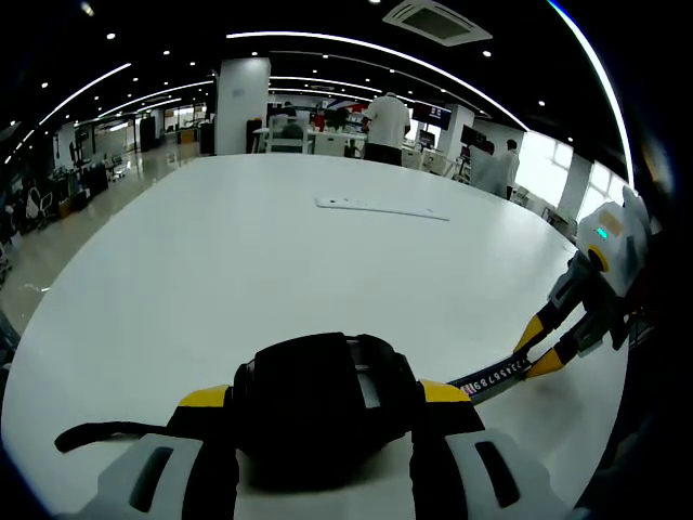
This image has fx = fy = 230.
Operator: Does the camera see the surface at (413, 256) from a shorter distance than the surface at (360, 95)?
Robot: yes
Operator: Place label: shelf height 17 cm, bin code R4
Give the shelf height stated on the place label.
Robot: 17 cm
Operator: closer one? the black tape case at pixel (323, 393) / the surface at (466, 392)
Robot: the black tape case at pixel (323, 393)
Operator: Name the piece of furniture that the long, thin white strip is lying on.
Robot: the white table
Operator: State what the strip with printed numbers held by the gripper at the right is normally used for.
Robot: It is normally used for measuring lengths.
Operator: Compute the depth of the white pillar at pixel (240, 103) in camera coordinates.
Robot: 3.511 m
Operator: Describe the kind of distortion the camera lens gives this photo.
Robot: strong fisheye curvature
